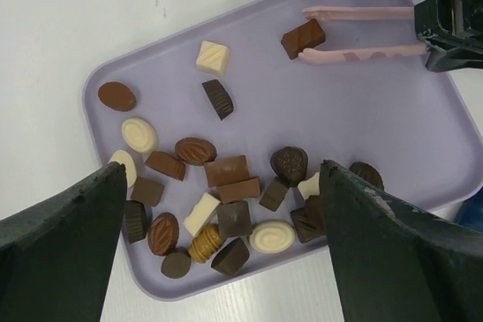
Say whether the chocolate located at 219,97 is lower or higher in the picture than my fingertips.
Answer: higher
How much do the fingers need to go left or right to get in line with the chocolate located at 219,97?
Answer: 0.3 centimetres to the left
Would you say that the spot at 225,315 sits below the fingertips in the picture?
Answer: yes
